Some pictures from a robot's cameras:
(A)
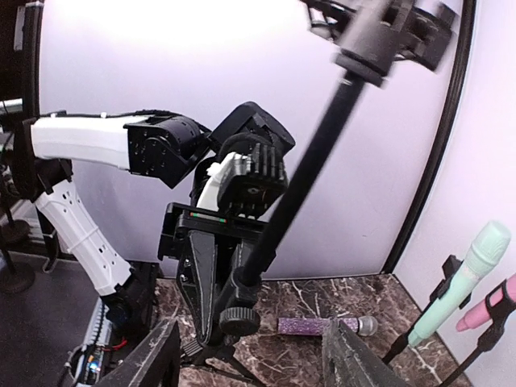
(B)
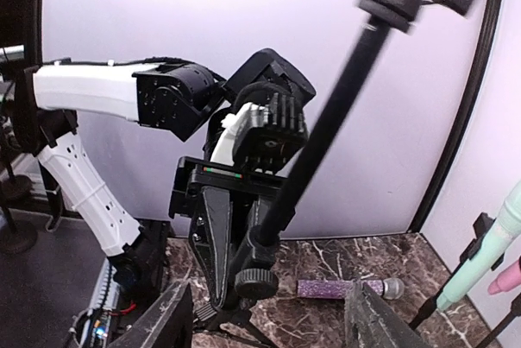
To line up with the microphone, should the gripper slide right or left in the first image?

right

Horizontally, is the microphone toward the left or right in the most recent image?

right

